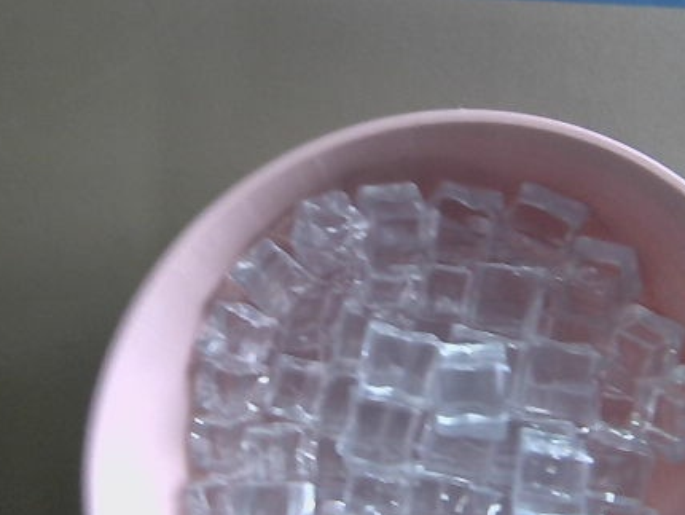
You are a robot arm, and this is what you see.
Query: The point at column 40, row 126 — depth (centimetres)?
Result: The depth is 30.1 cm.
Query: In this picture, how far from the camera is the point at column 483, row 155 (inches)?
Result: 8.7 in, roughly.
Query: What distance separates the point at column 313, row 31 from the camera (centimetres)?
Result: 29.5 cm from the camera.
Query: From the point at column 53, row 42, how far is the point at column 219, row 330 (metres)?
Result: Somewhere around 0.144 m.
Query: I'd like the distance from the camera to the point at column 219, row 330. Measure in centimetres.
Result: I'd estimate 24.8 cm.
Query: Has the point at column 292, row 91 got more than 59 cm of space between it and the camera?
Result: No
